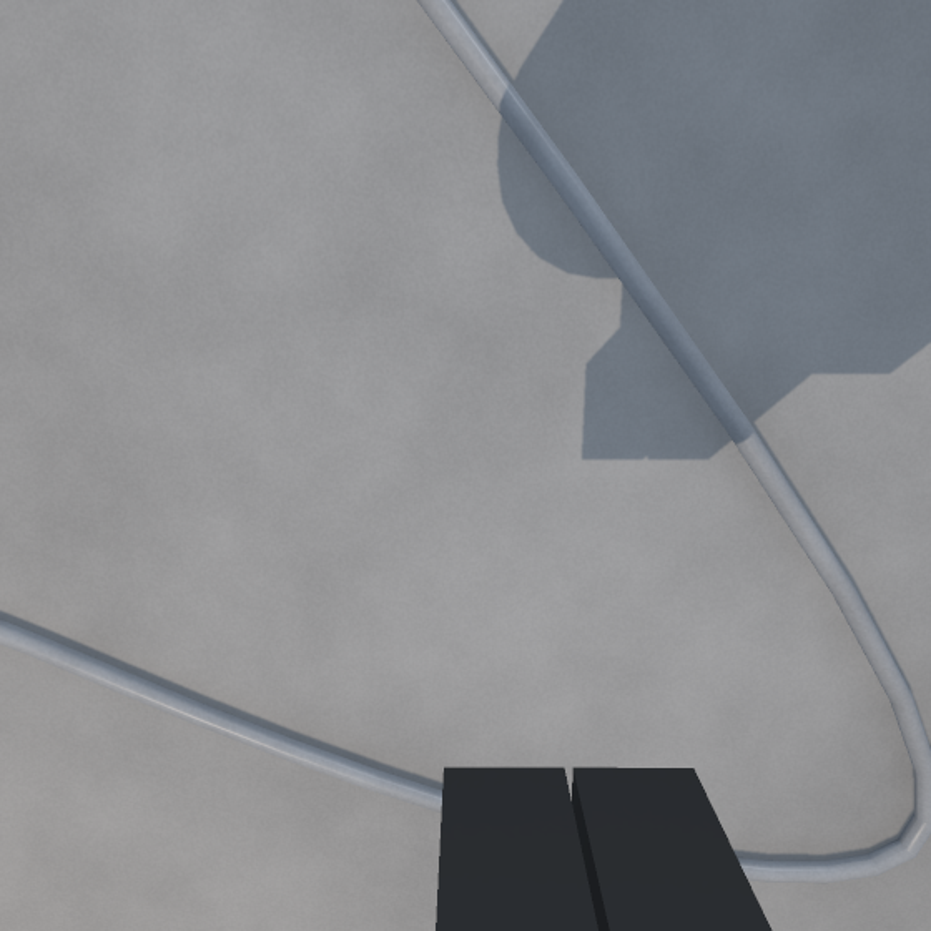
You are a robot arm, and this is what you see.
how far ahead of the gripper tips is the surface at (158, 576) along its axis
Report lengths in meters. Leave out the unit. 0.09
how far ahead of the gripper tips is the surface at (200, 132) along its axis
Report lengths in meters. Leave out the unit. 0.09
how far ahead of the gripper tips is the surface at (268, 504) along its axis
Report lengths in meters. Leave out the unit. 0.09
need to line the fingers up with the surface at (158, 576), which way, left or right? left
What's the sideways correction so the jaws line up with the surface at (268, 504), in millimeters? 54 left
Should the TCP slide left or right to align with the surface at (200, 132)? left
